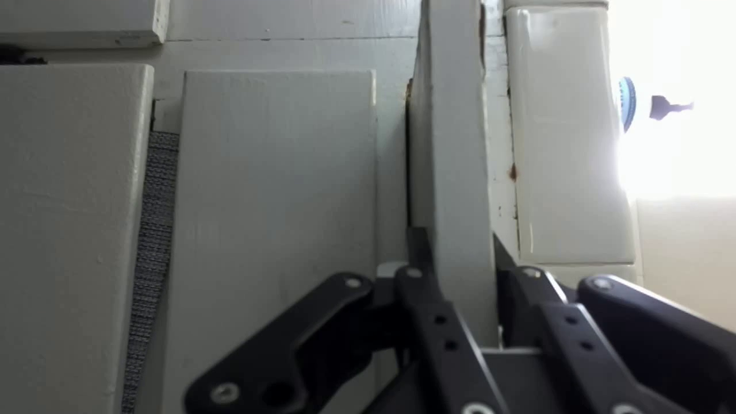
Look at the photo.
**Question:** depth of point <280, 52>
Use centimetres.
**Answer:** 25.9 centimetres

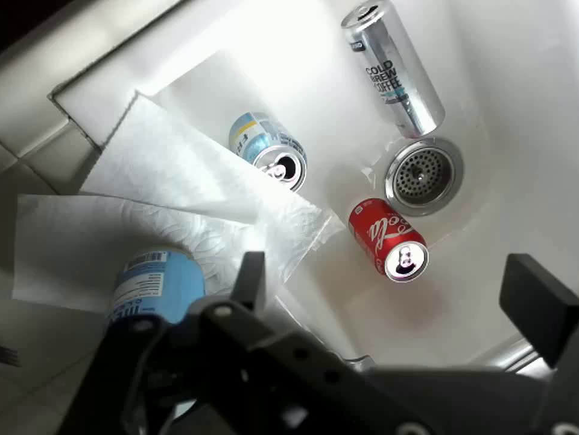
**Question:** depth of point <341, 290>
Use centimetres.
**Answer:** 66.2 centimetres

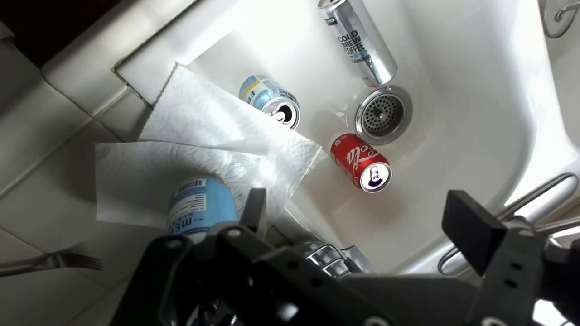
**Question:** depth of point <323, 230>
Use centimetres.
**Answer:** 48.2 centimetres

